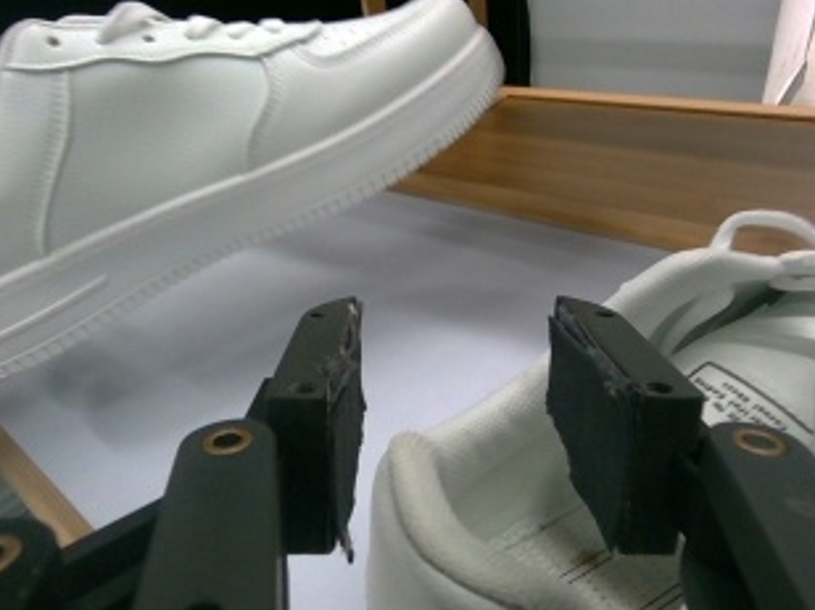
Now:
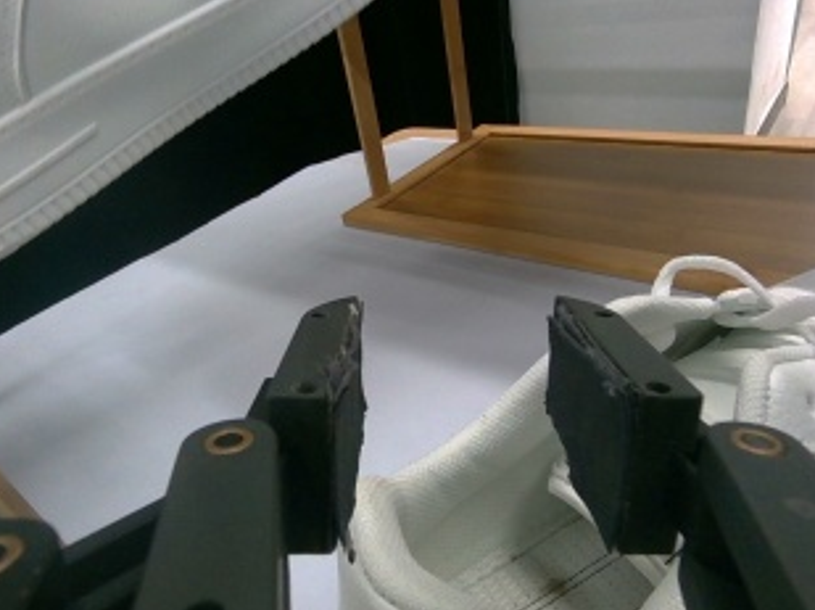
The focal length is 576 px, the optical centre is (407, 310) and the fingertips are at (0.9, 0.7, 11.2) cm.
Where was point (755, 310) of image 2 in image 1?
out of view
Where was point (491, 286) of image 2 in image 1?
[514, 250]
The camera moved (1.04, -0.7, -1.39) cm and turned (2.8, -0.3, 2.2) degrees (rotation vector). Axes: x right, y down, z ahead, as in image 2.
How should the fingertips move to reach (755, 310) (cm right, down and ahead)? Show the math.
Match in image 1: out of view, so can't triangulate
Estimated depth ≈ 17.2 cm
Right of the camera = (x - centre x) * depth / focal length = (755 - 407) * 17.2 / 576 = 10.4 cm
Down from the camera = (y - centre y) * depth / focal length = (310 - 310) * 17.2 / 576 = 0.0 cm
From the fingertips = (right, down, depth) - fingertips = (10.4, 0.0, 17.2) - (0.9, 0.7, 11.2) = (9.5, -0.7, 6.0) cm
Would closing now pinch that exact spot? no
